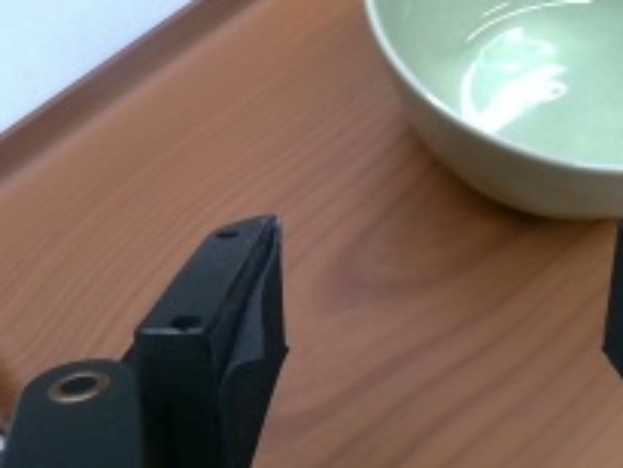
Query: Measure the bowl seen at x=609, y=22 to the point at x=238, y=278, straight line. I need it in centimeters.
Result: Approx. 18.5 cm
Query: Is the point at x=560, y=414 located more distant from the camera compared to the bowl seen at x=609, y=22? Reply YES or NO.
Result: NO
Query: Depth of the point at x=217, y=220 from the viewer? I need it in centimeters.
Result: Approx. 22.2 cm
